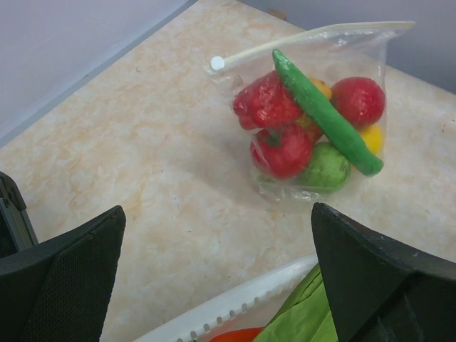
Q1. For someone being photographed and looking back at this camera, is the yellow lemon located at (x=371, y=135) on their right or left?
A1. Left

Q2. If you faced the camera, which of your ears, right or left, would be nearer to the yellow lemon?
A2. Left

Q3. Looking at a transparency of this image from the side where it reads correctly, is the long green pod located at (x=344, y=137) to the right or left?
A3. Right

